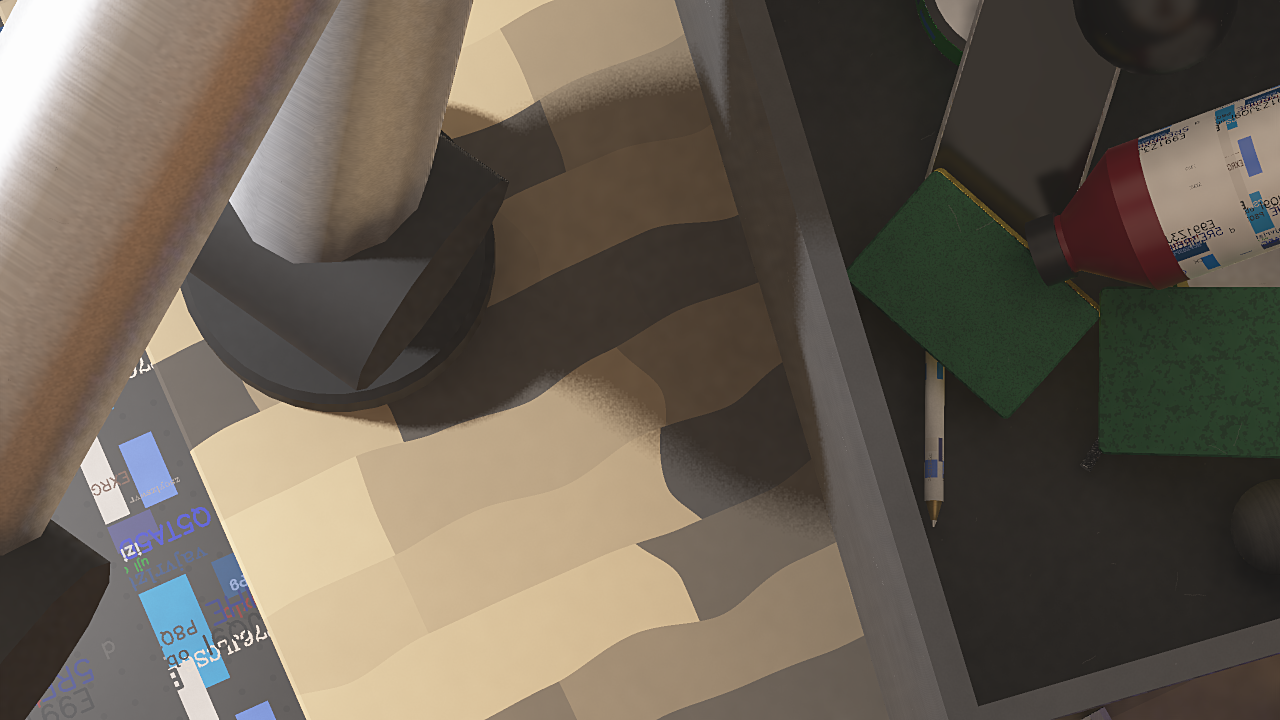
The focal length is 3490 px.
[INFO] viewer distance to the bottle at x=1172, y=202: 147 centimetres
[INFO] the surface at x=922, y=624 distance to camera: 135 centimetres
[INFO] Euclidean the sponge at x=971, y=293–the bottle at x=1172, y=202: 11 centimetres
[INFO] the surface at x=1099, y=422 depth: 155 centimetres
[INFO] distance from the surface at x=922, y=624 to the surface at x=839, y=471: 14 centimetres
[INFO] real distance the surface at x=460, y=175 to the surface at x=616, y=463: 20 centimetres
